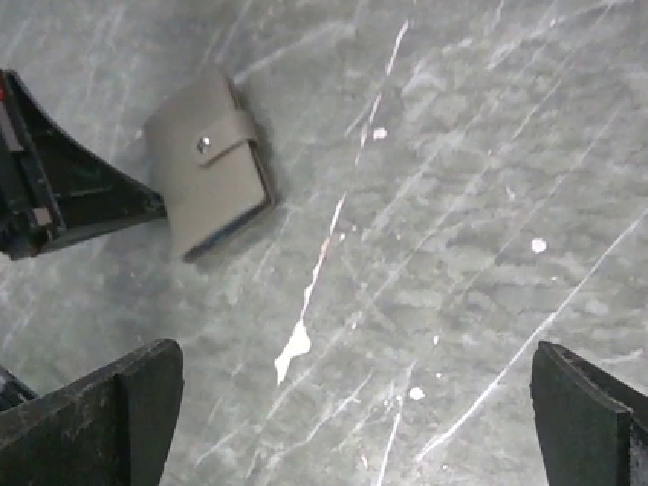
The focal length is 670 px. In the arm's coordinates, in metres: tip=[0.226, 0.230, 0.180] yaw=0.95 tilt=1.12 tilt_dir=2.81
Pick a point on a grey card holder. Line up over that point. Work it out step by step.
Grey card holder: at (200, 132)
Where the gripper would land: (572, 372)
Error right in the image: about -0.217 m
Error up in the image: about 0.150 m
Image right, in the arm's axes = (cos(yaw), sin(yaw)) = (cos(0.95), sin(0.95)) = (0.582, 0.813)
Image up, in the arm's axes = (-sin(yaw), cos(yaw)) = (-0.813, 0.582)
Move = error right * image right + error up * image up = -0.217 * (0.582, 0.813) + 0.150 * (-0.813, 0.582) = (-0.248, -0.089) m
New position = tip + move = (0.226, 0.230) + (-0.248, -0.089) = (-0.022, 0.141) m
Length of the move = sqrt((-0.248)^2 + (-0.089)^2) = 0.263 m
Lined up to begin with (within 0.02 m)? 0.263 >= 0.02, so no
